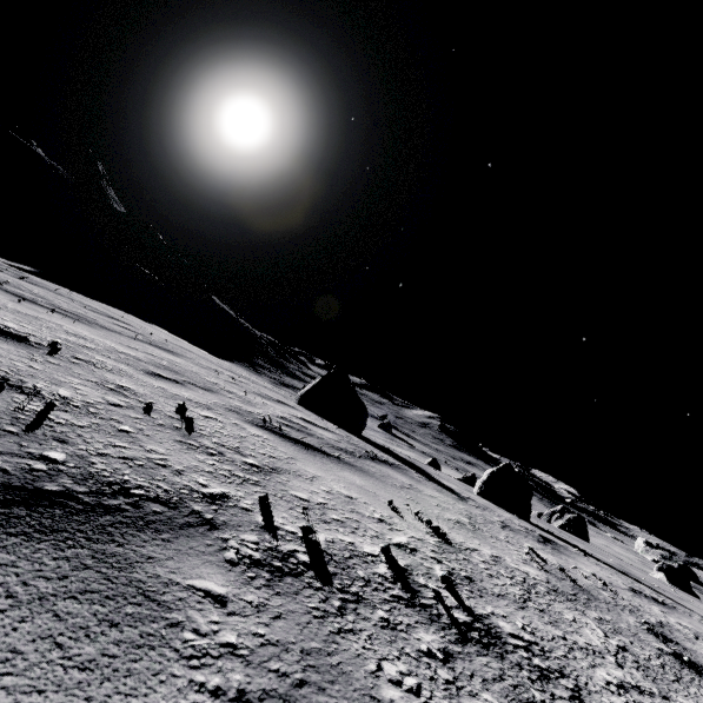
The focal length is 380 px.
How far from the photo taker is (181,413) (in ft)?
7.82

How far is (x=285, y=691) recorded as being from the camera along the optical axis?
0.71 m

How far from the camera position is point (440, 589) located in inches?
58.3

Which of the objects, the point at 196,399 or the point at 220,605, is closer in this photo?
the point at 220,605

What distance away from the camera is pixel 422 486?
4.16m

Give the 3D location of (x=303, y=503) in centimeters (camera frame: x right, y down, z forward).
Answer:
(-23, 72, 175)

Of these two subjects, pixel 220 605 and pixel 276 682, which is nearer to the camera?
pixel 276 682

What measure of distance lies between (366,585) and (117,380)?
2.11 meters

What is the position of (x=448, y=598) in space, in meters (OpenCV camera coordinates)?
(0.37, 0.95, 1.43)

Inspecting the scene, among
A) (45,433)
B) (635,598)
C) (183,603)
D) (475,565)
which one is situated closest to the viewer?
(183,603)

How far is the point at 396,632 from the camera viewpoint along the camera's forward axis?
1.06 m

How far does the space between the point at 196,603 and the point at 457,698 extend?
26.4 inches

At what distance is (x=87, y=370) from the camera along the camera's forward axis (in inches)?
95.4

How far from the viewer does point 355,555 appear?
1.44 meters

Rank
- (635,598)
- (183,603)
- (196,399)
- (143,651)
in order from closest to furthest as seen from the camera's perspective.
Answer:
1. (143,651)
2. (183,603)
3. (196,399)
4. (635,598)

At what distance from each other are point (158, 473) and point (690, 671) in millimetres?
2745

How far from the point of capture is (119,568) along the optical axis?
0.84m

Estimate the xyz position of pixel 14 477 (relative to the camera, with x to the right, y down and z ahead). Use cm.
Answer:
(-90, 34, 100)

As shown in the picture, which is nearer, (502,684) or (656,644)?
(502,684)

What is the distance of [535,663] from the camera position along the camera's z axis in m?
1.23

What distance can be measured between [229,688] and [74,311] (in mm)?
6839

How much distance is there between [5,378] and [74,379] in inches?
17.2

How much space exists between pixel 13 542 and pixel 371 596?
96 centimetres
